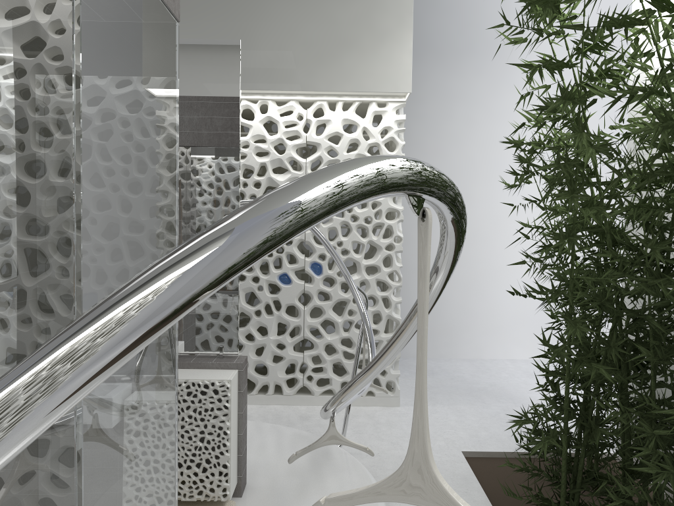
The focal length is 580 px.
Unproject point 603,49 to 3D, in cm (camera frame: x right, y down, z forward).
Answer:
(128, -97, 279)

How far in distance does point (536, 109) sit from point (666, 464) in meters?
1.82

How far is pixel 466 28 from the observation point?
8083 mm

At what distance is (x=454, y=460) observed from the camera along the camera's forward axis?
183 inches

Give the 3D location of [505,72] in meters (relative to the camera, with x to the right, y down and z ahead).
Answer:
(2.34, -2.51, 8.12)

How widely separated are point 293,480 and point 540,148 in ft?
8.98

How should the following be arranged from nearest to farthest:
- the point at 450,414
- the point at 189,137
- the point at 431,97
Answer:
the point at 189,137
the point at 450,414
the point at 431,97

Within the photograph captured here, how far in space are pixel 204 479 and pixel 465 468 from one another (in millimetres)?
2119

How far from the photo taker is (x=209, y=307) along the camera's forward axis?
3709mm

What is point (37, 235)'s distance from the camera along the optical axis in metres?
1.27

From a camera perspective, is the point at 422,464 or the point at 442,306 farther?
the point at 442,306

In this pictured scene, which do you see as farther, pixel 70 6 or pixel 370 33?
pixel 370 33

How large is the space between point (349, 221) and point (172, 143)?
402cm

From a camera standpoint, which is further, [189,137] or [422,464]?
[189,137]

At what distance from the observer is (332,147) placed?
233 inches

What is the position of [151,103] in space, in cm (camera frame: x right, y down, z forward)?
(-55, -45, 174)

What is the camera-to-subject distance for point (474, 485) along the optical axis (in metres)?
4.20

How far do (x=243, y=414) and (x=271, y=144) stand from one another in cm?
308

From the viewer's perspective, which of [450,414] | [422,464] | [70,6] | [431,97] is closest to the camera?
[422,464]

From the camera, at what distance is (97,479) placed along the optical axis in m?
1.38

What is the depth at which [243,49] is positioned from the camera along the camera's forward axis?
5457 mm

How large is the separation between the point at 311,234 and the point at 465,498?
9.59ft

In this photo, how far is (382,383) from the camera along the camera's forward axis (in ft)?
19.7
